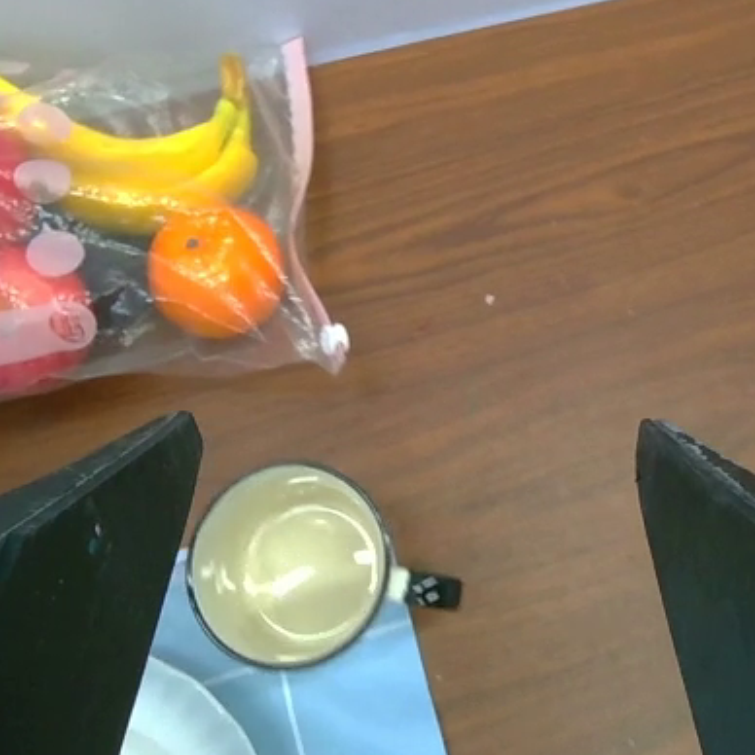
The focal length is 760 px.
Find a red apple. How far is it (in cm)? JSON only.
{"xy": [8, 320], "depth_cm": 36.5}
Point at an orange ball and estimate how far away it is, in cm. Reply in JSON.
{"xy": [216, 261], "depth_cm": 40.5}
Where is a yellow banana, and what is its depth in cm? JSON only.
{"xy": [168, 156], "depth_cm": 43.2}
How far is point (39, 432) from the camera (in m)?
0.437
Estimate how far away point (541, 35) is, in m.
0.555
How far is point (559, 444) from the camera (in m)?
0.444
